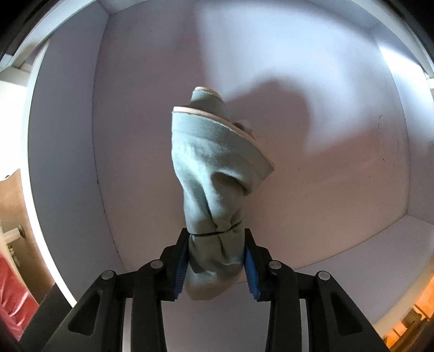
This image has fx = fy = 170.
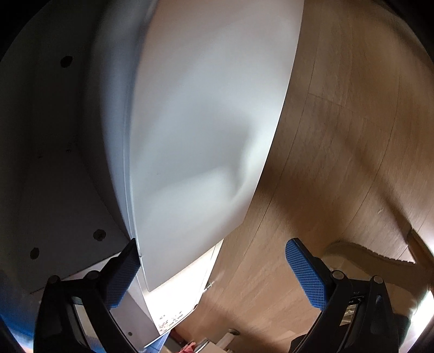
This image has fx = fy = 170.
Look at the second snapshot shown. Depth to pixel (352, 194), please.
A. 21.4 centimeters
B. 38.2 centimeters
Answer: A
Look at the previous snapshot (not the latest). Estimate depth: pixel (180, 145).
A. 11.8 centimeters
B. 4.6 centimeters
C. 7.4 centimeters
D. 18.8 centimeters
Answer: C
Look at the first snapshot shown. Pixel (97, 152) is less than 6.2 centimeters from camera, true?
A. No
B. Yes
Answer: A
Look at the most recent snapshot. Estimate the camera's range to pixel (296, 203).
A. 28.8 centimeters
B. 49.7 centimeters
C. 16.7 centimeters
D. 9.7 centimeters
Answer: A
